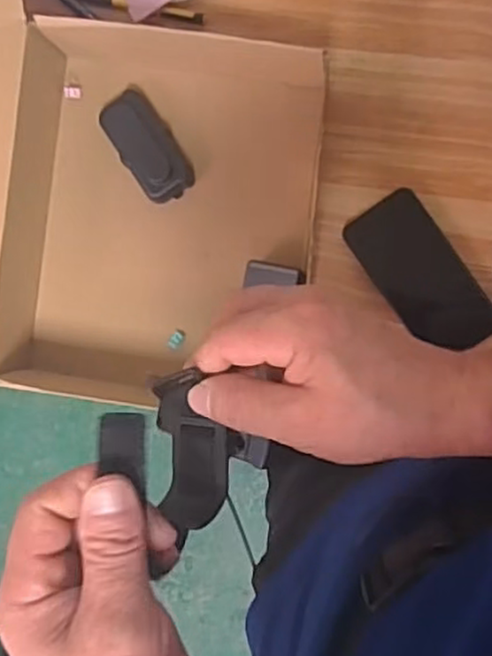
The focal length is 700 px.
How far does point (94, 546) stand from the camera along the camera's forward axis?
0.953ft

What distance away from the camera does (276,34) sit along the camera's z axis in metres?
0.67

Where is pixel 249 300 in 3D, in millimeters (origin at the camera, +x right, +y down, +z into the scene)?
(2, -14, 352)

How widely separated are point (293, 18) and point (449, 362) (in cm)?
46.4

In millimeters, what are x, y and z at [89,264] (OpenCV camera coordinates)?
(-156, -64, 704)

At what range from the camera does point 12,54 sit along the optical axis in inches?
24.57

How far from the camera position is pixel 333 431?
31.6 cm

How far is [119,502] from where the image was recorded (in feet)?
0.96

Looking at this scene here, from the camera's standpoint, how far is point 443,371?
1.044ft

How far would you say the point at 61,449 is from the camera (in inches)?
55.34

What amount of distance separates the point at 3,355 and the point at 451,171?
0.46 meters

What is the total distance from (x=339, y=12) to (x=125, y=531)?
21.55 inches

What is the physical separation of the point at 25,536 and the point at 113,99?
497mm

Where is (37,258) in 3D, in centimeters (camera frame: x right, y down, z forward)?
(-20.5, -6.8, 69.3)

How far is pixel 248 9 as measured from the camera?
669mm

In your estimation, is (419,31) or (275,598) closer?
(275,598)

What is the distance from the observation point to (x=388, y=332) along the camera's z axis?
1.063 ft

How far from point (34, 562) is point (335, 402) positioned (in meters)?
0.15

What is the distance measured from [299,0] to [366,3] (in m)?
0.06
